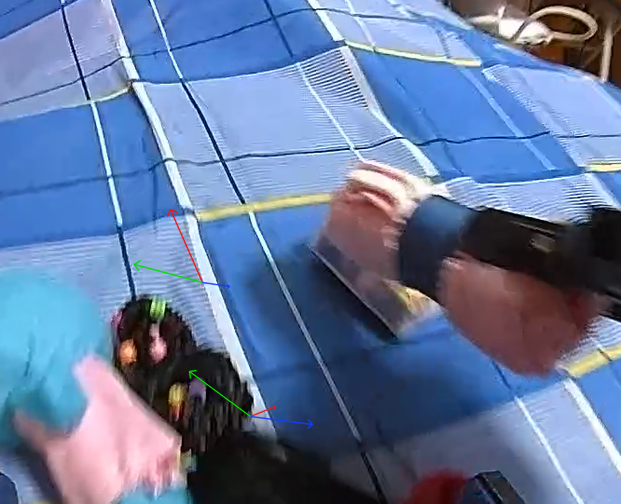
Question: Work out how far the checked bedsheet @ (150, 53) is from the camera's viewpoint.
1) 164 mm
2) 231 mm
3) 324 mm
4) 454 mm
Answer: 4) 454 mm

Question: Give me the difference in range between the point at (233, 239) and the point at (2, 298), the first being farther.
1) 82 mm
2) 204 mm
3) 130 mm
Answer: 3) 130 mm

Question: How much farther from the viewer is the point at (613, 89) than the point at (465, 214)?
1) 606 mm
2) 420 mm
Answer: 2) 420 mm

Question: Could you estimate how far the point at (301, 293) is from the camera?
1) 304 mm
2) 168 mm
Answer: 1) 304 mm

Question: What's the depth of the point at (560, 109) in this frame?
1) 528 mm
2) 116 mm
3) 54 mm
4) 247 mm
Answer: 1) 528 mm

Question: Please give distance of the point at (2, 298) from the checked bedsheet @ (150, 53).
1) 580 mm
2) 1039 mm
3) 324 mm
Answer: 3) 324 mm

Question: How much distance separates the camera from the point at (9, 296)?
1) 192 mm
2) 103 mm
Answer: 1) 192 mm

